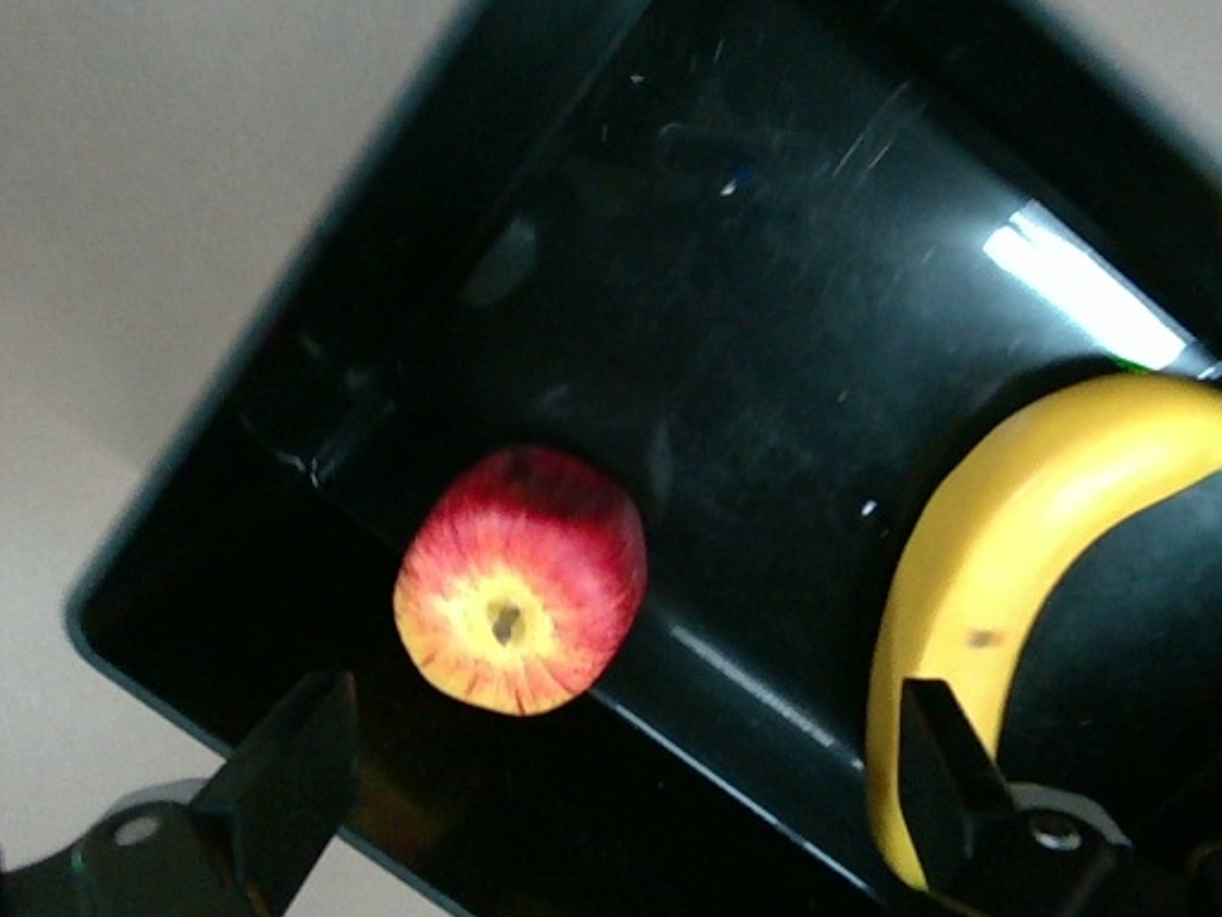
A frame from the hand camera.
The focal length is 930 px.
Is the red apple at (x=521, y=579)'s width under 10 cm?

yes

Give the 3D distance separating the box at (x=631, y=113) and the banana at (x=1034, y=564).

17 cm

